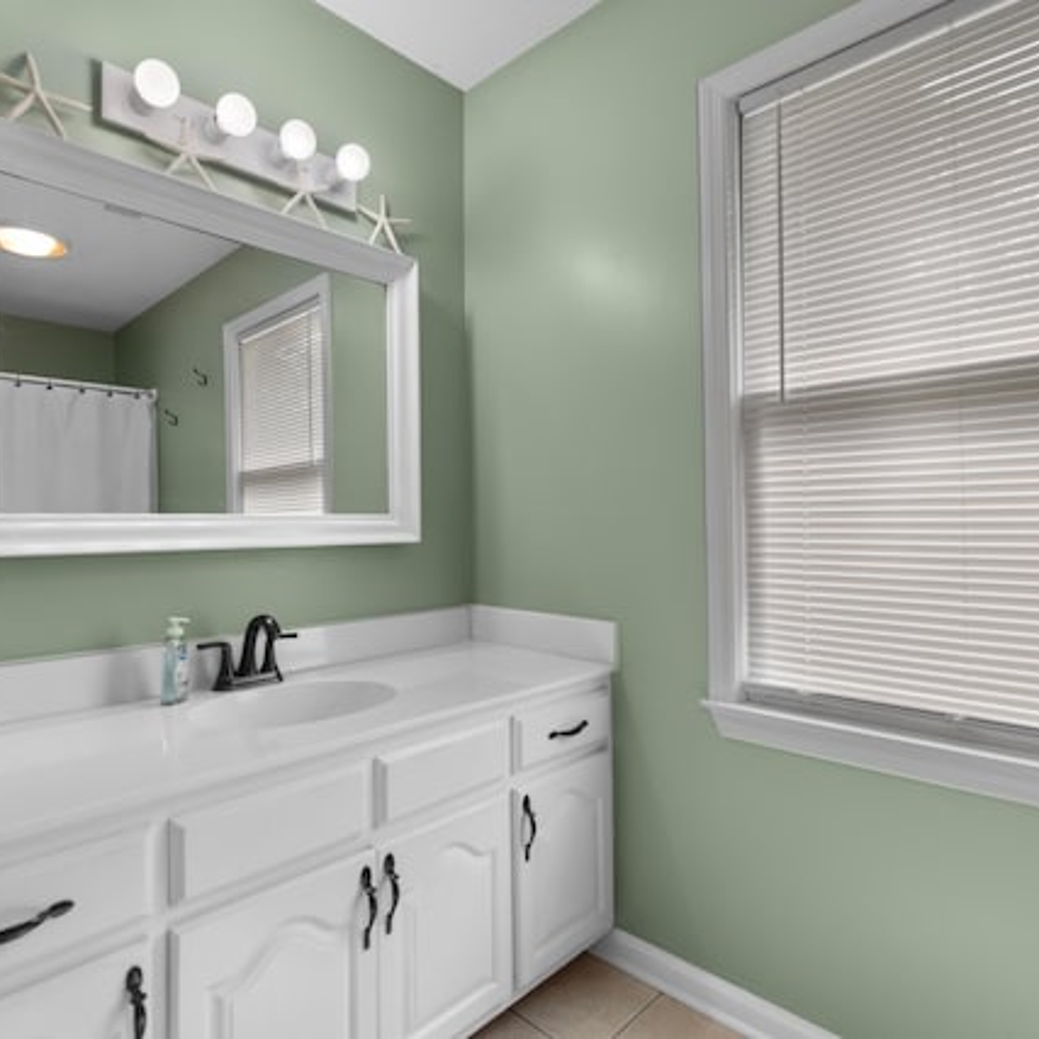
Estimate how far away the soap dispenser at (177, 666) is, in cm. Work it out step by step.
Opposite edges: (179, 616), (173, 705)
True size ≈ 19.2 cm
Size in pixels = √((179 - 173)² + (705 - 616)²) = 89 px
Focal length ≈ 710 px
Distance = focal length · true size / size in pixels = 710 · 19.2 / 89 = 153.2 cm
